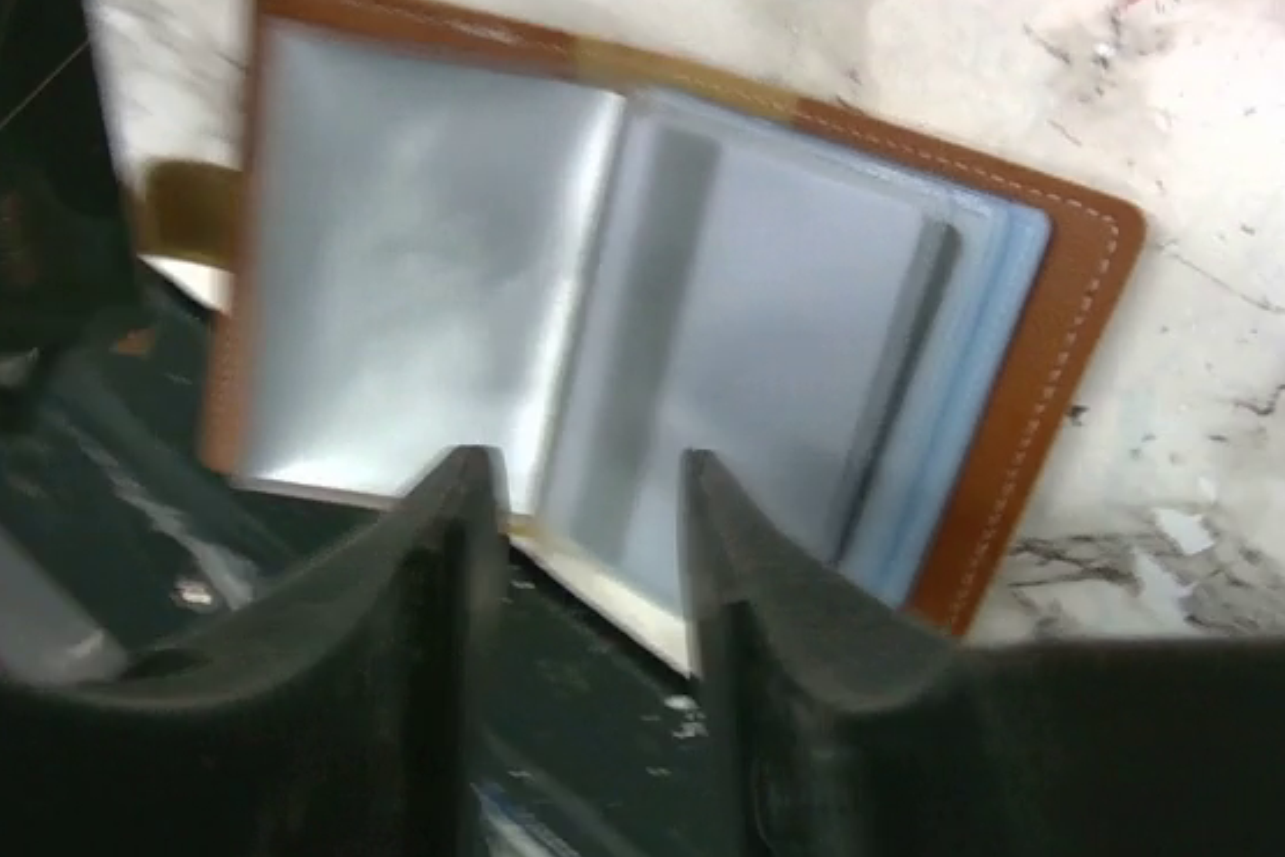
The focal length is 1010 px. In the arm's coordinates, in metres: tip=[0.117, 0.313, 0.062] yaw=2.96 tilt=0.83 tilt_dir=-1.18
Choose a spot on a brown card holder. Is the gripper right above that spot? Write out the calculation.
Brown card holder: at (362, 12)
Where the gripper would land: (704, 412)
Offset right in the image: about -0.047 m
Offset up in the image: about 0.069 m
Image right, in the arm's axes = (cos(yaw), sin(yaw)) = (cos(2.96), sin(2.96)) = (-0.984, 0.181)
Image up, in the arm's axes = (-sin(yaw), cos(yaw)) = (-0.181, -0.984)
Move = offset right * image right + offset up * image up = -0.047 * (-0.984, 0.181) + 0.069 * (-0.181, -0.984) = (0.034, -0.076) m
Goal = tip + move = (0.117, 0.313) + (0.034, -0.076) = (0.151, 0.237) m
Length of the move = sqrt(0.034^2 + (-0.076)^2) = 0.083 m
Lined up (within 0.02 m)? 0.083 >= 0.02, so no
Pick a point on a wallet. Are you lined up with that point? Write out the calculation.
Wallet: at (593, 258)
Where the gripper would land: (704, 412)
Offset right in the image: about -0.022 m
Offset up in the image: about 0.026 m
Image right, in the arm's axes = (cos(yaw), sin(yaw)) = (cos(2.96), sin(2.96)) = (-0.984, 0.181)
Image up, in the arm's axes = (-sin(yaw), cos(yaw)) = (-0.181, -0.984)
Move = offset right * image right + offset up * image up = -0.022 * (-0.984, 0.181) + 0.026 * (-0.181, -0.984) = (0.017, -0.030) m
Goal = tip + move = (0.117, 0.313) + (0.017, -0.030) = (0.134, 0.283) m
Length of the move = sqrt(0.017^2 + (-0.030)^2) = 0.034 m
Lined up (within 0.02 m)? 0.034 >= 0.02, so no
